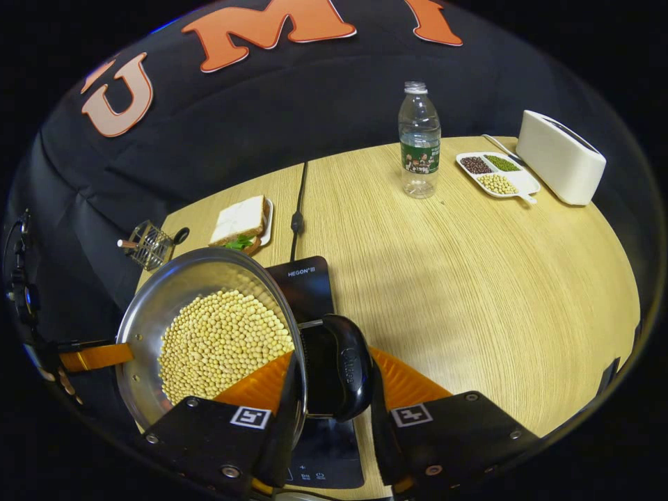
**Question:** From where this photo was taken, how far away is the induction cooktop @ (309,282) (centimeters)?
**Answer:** 24.6

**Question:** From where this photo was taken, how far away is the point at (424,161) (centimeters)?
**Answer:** 28.9

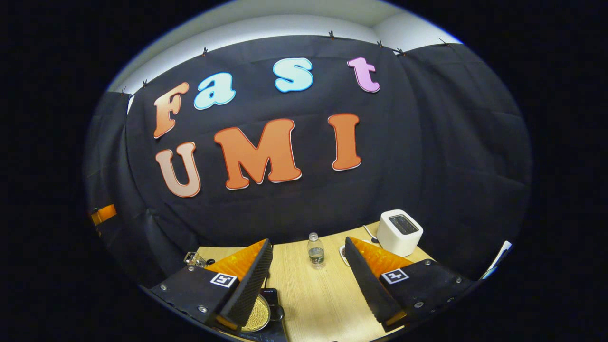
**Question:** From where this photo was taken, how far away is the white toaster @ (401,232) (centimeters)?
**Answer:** 44.0

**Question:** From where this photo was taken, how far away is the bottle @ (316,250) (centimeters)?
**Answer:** 47.5

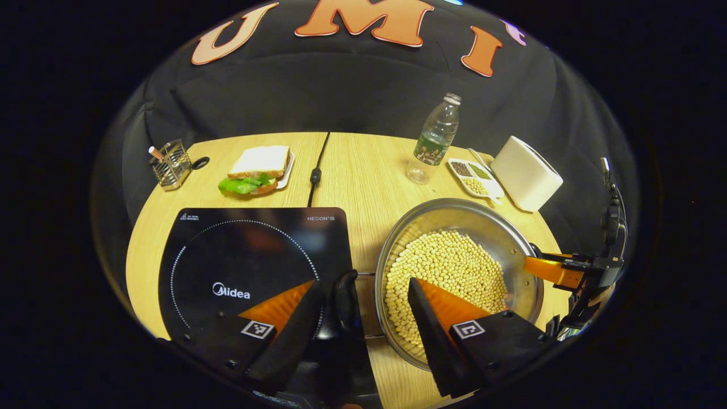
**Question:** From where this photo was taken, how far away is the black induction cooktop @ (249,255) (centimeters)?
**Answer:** 16.3

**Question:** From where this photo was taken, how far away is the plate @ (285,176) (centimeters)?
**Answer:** 30.2

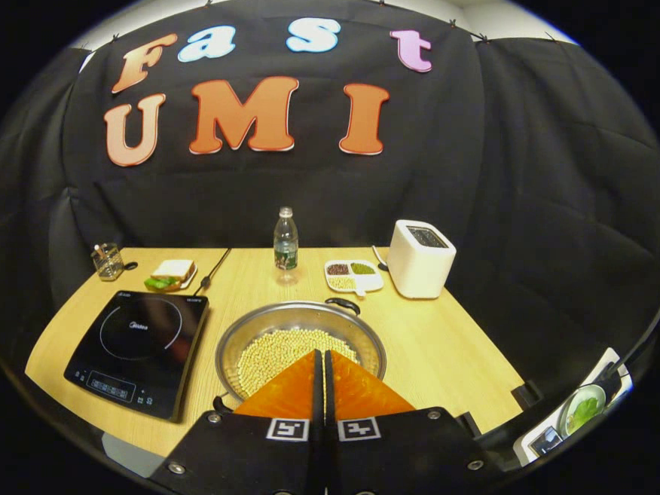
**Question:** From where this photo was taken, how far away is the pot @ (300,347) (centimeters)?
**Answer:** 41.7

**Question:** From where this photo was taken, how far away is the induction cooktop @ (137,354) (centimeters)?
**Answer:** 28.2

